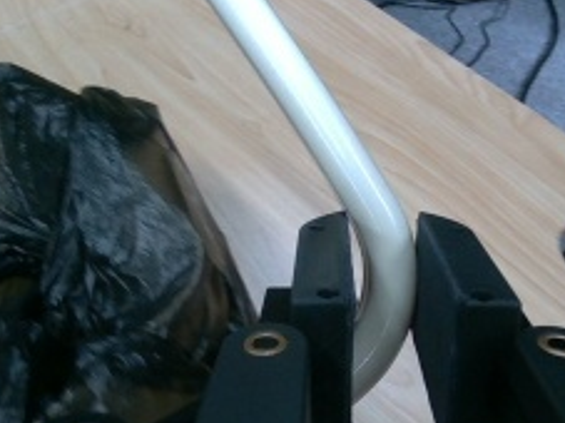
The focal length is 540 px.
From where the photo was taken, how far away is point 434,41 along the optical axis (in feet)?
4.846

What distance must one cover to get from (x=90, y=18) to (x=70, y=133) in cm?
32.0

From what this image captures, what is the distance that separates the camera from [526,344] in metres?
0.068

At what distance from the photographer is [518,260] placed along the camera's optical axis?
353 mm

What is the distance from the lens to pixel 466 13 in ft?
5.088

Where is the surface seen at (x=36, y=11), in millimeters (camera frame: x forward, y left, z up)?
(511, 219, 179)

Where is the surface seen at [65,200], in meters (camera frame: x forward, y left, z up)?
(0.212, 0.081, 0.004)

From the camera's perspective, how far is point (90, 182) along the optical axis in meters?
0.216

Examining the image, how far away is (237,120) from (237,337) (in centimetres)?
36.8

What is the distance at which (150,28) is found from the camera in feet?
1.631

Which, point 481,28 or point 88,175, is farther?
point 481,28

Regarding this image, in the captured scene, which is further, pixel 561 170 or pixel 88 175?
pixel 561 170

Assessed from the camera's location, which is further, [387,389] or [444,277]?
[387,389]

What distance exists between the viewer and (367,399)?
298 millimetres

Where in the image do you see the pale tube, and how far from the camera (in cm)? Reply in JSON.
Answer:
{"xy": [364, 205], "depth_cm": 9.6}

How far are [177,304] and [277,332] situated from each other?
123mm

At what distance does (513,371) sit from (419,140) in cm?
36.6

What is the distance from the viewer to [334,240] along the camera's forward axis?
3.70 inches
